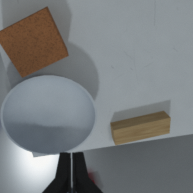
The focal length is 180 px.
forward fingertip travel left to the box at [33, 42] = 109mm
the box at [33, 42] in-plane end effector correction = 39mm to the left, 58mm up
